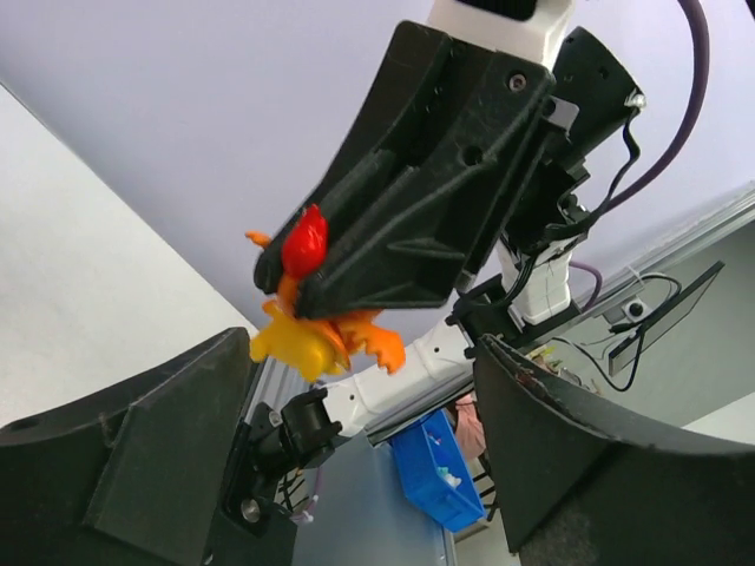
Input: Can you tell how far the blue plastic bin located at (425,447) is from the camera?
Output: 0.915 m
